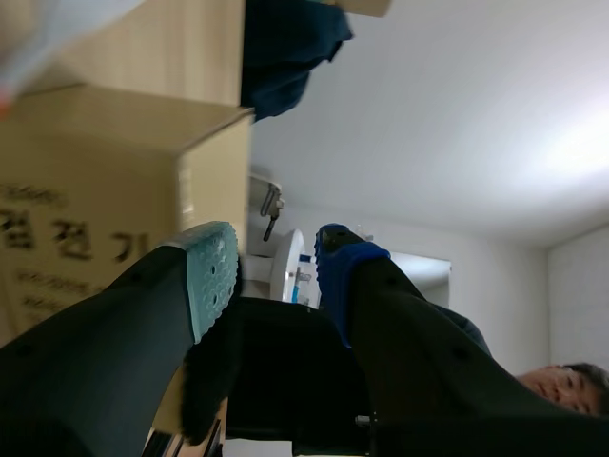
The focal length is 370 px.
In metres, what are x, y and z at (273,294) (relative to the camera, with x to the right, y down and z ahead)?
(-0.227, 0.424, 2.310)

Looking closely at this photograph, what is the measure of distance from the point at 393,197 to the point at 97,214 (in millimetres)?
2213

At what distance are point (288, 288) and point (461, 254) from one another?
1228 mm

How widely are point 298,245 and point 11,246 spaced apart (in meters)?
2.311

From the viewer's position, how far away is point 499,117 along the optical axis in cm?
139.7

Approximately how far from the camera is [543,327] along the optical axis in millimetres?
2446

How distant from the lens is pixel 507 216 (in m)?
2.185

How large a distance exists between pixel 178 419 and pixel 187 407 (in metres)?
0.012

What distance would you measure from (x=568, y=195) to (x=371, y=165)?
3.207ft

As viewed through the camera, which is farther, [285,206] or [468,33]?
[285,206]

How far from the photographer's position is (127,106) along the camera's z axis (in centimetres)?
19.9

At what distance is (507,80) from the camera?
1.215 m

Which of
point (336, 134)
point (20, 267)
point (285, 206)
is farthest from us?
point (285, 206)

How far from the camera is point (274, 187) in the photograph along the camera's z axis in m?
2.213

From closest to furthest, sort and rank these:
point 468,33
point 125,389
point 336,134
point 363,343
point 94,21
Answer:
point 125,389, point 363,343, point 94,21, point 468,33, point 336,134

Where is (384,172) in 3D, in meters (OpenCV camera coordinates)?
(0.402, -0.288, 2.011)

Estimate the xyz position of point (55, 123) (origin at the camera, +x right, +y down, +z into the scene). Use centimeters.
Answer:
(-11.0, -4.4, 15.8)

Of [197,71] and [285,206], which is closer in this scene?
[197,71]

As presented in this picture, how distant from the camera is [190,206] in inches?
6.52

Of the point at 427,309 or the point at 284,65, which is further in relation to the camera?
the point at 284,65

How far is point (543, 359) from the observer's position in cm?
240.8

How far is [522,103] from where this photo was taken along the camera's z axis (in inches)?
51.16

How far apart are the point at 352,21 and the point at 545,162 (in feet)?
3.498
